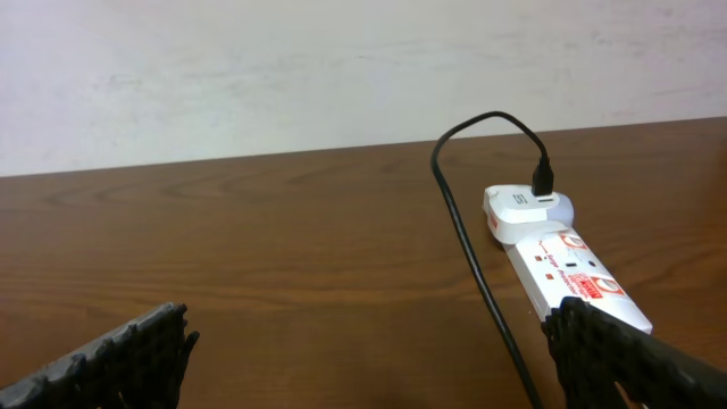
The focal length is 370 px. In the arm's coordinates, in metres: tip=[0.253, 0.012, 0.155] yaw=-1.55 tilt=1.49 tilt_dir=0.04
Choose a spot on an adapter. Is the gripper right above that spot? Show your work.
Adapter: at (525, 210)
Where the gripper would land: below the image
Error right in the image ≈ 0.133 m
Error up in the image ≈ 0.217 m
Image right, in the arm's axes = (cos(yaw), sin(yaw)) = (cos(-1.55), sin(-1.55)) = (0.021, -1.000)
Image up, in the arm's axes = (-sin(yaw), cos(yaw)) = (1.000, 0.021)
Move = error right × image right + error up × image up = 0.133 × (0.021, -1.000) + 0.217 × (1.000, 0.021) = (0.220, -0.128) m
Target = tip + move = (0.253, 0.012) + (0.220, -0.128) = (0.473, -0.116) m
Distance to move = √(0.220² + (-0.128)²) = 0.255 m
Lined up (within 0.02 m)? 0.255 ≥ 0.02, so no
